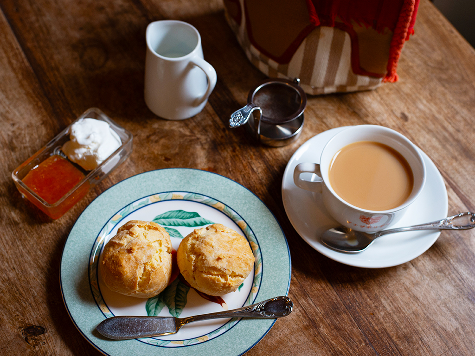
Input: Checking: how far is the white teacup near (342, 205) from pixel (72, 94) (cm)? Tell me briefly.
Output: ~31 centimeters
Input: Please estimate how far the glass serving dish near (88, 175) lies from the scone near (137, 260). Answer in cm. Tell me briefly.
Output: Straight line: 11 centimeters.
Input: I'm checking: the white saucer near (384, 245) further than 20 centimeters from the camera? Write 1 for yes and 0 for no.
Output: 1
Input: Need to know the nearer one: the white teacup near (342, 205) or pixel (68, 36). Answer in a sentence.
Output: I'd say the white teacup near (342, 205).
Input: Quick one: depth of the scone near (137, 260) (cm)? Tell me briefly.
Output: Maybe 41 centimeters.
Input: What distance separates the glass serving dish near (88, 175) from the camera (cm)? Tell me briefly.
Output: Somewhere near 47 centimeters.
